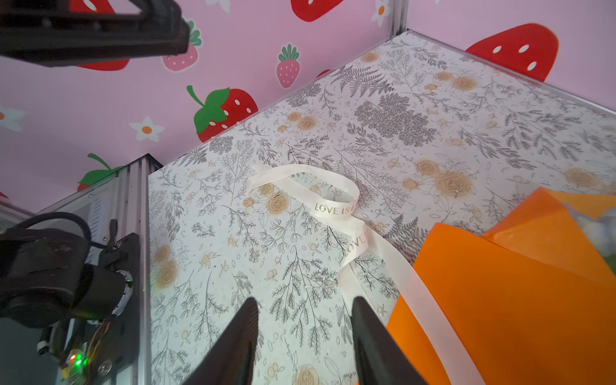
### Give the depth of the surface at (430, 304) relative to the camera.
21.3 centimeters.

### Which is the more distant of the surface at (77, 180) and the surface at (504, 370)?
The surface at (77, 180).

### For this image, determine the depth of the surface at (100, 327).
30.3 centimeters.

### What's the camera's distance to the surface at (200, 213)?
39.4 centimeters.

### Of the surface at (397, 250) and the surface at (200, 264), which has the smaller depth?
The surface at (397, 250).

